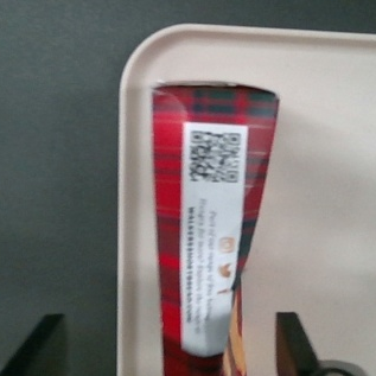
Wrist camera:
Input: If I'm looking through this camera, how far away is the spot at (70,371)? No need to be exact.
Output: 0.28 metres
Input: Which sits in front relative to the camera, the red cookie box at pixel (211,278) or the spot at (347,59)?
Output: The red cookie box at pixel (211,278)
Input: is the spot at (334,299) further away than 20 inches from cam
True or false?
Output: False
